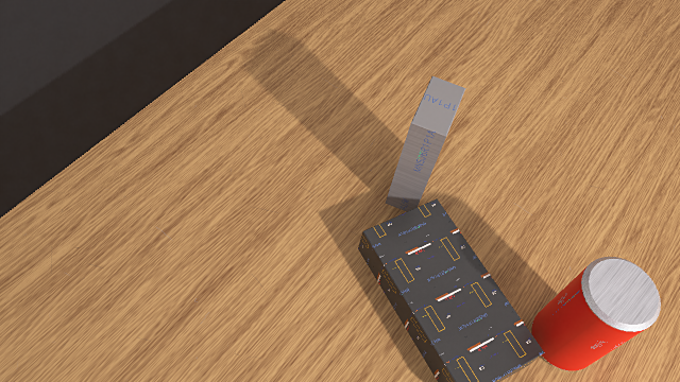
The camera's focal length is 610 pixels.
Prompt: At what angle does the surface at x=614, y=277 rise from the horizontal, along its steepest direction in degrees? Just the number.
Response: 0

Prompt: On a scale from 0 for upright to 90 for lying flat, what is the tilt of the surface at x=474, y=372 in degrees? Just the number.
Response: 90

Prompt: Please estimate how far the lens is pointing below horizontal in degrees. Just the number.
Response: 58

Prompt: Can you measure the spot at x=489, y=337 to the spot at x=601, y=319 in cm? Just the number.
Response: 10

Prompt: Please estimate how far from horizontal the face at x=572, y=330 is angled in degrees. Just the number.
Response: 90

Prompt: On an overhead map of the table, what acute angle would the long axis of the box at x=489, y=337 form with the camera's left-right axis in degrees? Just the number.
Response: 62

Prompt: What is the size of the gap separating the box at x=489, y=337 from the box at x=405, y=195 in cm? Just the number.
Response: 1

